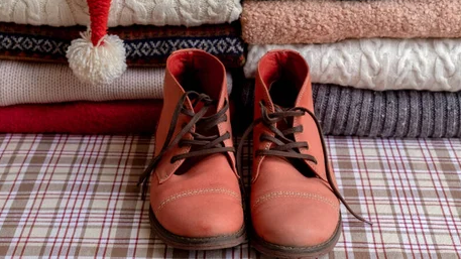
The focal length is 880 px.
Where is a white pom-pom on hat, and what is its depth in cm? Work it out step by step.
Location: (97, 58)
Edge pixels: (67, 56), (125, 60)
Span in the image = sqrt((125 - 67)**2 + (60 - 56)**2) = 58 px
Physical span ~ 6.7 cm
Distance from the camera = focal length * physical span / span in the image = 880 * 6.7 / 58 = 101.7 cm
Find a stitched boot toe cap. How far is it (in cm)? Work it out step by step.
Location: (202, 215)
Edge pixels: (155, 216), (242, 214)
Span in the image = sqrt((242 - 155)**2 + (216 - 214)**2) = 87 px
Physical span ~ 9.1 cm
Distance from the camera = focal length * physical span / span in the image = 880 * 9.1 / 87 = 92.0 cm
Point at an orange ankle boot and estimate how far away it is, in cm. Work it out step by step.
Location: (195, 159)
Edge pixels: (191, 50), (199, 248)
Span in the image = sqrt((199 - 191)**2 + (248 - 50)**2) = 198 px
Physical span ~ 21.9 cm
Distance from the camera = focal length * physical span / span in the image = 880 * 21.9 / 198 = 97.3 cm
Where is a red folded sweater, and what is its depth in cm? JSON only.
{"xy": [51, 116], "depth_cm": 109.5}
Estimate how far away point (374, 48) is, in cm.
106.1
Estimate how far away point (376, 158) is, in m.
1.067
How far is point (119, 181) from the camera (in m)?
1.030
